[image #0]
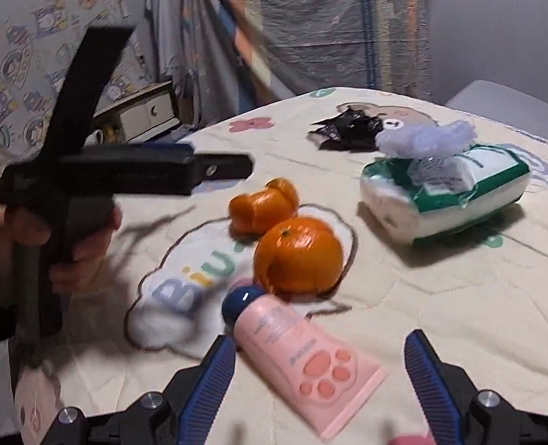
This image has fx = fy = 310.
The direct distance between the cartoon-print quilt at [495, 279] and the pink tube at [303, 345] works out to 6.0 in.
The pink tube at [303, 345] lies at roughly 5.9 in from the camera.
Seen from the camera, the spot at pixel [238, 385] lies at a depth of 6.0 in.
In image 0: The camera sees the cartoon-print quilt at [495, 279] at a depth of 7.1 in.
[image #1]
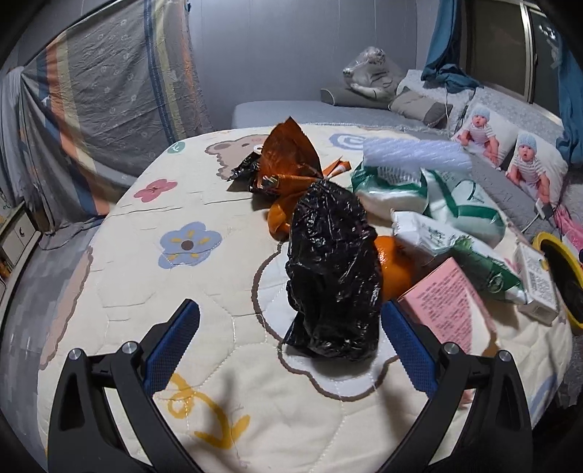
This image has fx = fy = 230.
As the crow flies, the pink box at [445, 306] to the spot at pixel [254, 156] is 12.6 in.
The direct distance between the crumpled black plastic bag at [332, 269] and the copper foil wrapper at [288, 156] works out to 6.3 in.
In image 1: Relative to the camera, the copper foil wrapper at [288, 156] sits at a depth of 9.5 in.
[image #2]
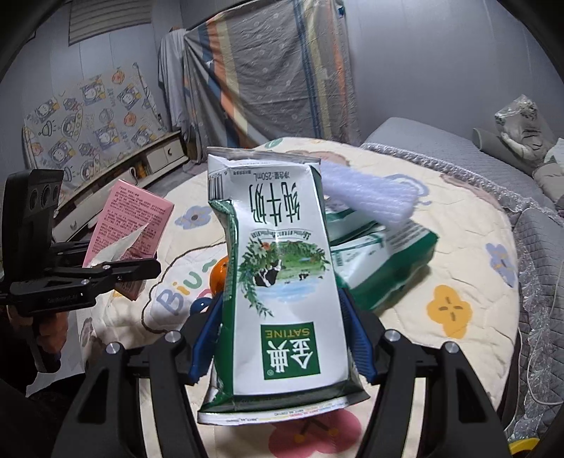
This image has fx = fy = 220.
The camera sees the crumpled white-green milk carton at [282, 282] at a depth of 4.0 in.
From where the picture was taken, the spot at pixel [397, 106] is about 54.3 in away.
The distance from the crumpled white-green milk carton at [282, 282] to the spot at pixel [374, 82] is 78.4 in.
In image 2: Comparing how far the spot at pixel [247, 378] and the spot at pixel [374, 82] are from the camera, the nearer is the spot at pixel [247, 378].
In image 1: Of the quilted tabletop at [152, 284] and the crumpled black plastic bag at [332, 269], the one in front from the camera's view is the crumpled black plastic bag.
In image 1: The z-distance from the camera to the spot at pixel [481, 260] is 5.5 in.
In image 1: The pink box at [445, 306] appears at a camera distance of 4.7 in.
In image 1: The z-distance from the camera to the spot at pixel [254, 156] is 13.2 in.
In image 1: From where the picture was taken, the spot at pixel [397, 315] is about 3.7 in away.
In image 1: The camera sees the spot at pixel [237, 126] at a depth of 41.9 in.
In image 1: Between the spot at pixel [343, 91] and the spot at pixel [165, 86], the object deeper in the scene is the spot at pixel [343, 91].
